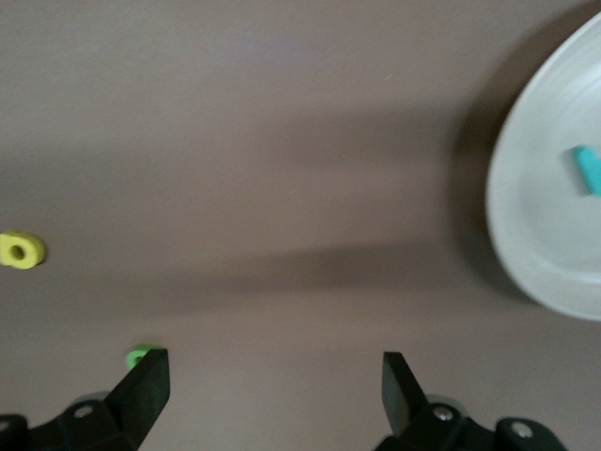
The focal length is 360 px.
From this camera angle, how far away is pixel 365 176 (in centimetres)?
22.9

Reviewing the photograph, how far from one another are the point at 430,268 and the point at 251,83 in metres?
0.168

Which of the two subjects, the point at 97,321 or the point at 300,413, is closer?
the point at 97,321

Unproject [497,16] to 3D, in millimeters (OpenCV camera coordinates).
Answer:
(106, -115, 196)

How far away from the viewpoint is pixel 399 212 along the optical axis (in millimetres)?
237

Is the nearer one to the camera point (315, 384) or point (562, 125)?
point (562, 125)

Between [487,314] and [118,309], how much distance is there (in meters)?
0.271

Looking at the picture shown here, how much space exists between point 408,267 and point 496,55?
0.138 metres

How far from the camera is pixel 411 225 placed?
0.789 ft

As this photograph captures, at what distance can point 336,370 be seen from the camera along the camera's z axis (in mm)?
284

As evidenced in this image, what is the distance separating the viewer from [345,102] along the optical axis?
0.701 ft

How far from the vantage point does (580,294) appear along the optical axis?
241 millimetres

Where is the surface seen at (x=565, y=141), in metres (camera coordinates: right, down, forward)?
(0.156, -0.051, 0.214)

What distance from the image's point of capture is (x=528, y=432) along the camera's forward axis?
93 mm

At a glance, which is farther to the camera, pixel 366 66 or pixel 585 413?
pixel 585 413

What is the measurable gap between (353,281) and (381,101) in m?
0.121

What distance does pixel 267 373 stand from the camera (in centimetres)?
28.6
